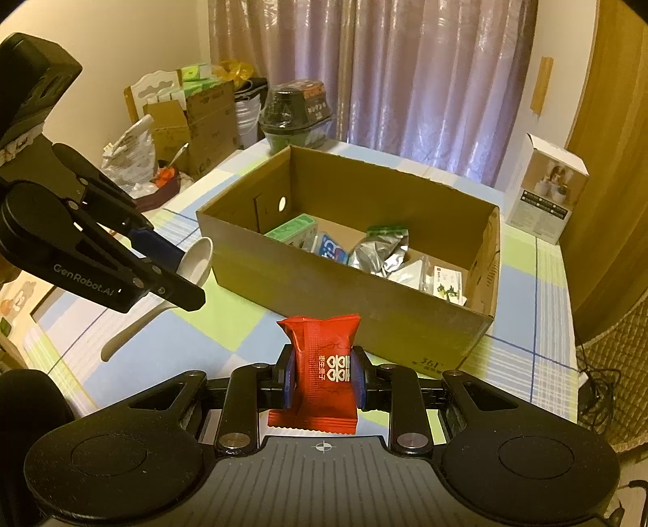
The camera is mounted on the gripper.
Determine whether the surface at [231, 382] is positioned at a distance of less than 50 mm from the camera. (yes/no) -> no
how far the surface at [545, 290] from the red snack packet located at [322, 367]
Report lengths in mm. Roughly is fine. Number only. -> 486
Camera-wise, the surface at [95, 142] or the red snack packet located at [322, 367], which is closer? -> red snack packet located at [322, 367]
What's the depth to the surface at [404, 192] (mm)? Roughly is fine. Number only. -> 408
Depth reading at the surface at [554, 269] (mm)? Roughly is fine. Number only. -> 450
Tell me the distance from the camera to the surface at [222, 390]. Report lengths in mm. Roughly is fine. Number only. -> 83
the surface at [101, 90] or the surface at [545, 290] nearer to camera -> surface at [545, 290]
